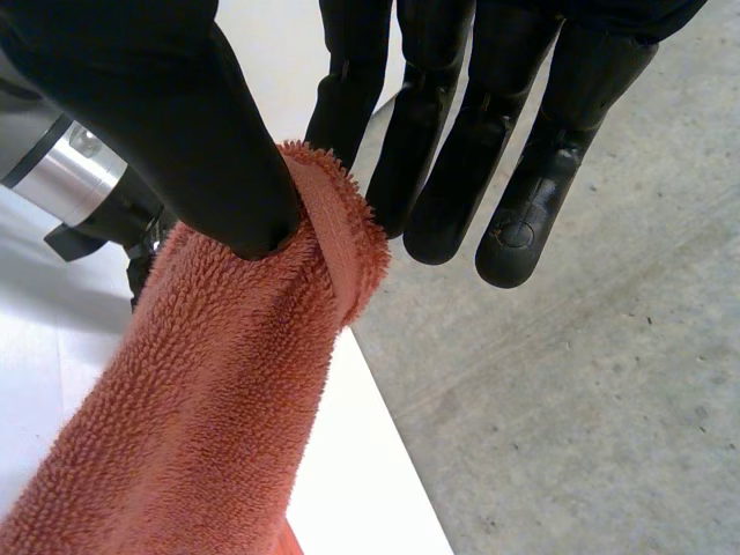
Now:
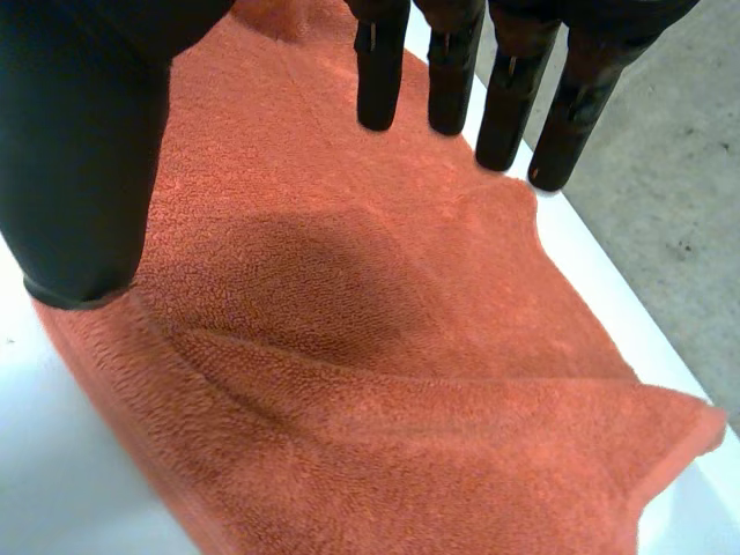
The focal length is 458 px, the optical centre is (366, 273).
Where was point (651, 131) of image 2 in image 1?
[471, 422]
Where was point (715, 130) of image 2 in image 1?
[510, 433]
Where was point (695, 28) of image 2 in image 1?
[498, 356]
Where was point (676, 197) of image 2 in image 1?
[486, 479]
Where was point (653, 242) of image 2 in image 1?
[470, 513]
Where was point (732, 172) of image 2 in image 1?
[520, 469]
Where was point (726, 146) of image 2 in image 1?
[516, 447]
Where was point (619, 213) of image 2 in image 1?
[447, 482]
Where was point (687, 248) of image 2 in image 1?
[492, 523]
